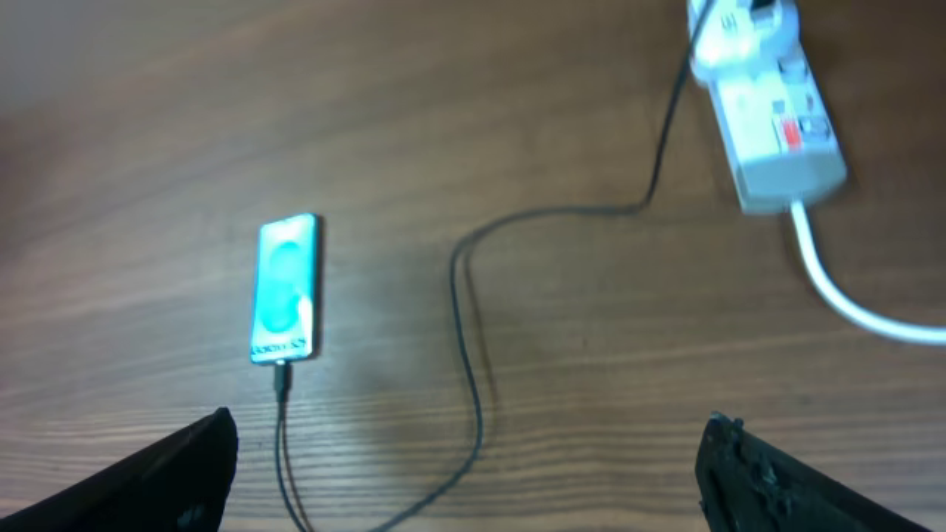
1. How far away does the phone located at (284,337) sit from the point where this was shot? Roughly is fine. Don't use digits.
forty-five centimetres
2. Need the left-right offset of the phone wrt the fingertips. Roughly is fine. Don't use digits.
left by seventeen centimetres
